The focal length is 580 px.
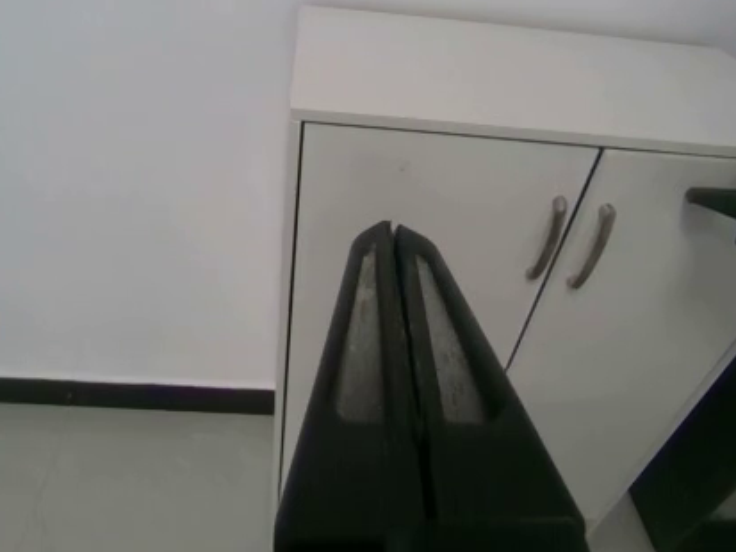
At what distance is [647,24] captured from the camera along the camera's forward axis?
0.797 m

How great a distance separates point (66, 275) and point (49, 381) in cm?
28.9

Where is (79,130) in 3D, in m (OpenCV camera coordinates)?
(-0.422, -0.212, 0.825)

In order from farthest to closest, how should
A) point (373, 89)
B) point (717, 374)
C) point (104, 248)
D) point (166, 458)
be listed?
point (166, 458) > point (104, 248) > point (717, 374) > point (373, 89)

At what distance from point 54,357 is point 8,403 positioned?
0.176 metres

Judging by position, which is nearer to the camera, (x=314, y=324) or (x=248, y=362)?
(x=314, y=324)

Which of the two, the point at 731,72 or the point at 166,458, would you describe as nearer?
the point at 731,72

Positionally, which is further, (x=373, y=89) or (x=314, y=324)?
(x=314, y=324)

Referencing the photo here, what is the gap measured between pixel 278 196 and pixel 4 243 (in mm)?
477

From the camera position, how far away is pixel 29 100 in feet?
2.592

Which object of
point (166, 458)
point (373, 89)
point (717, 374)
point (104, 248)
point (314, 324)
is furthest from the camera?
point (166, 458)

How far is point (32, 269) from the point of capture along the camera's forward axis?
979mm

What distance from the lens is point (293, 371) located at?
708 mm

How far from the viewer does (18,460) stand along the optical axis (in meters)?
1.104

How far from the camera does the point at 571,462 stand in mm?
914

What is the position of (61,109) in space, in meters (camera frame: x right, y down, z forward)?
(-0.436, -0.237, 0.801)

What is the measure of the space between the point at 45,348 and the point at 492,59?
96.8 cm

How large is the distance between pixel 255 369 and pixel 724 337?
81.7 cm

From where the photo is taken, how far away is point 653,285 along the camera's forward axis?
0.673 m

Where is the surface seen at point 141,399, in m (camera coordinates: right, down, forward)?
(-0.474, 0.258, 1.193)

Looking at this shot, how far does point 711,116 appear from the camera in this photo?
2.015 ft

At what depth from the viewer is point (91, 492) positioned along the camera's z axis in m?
1.086

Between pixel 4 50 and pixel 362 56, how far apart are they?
500mm
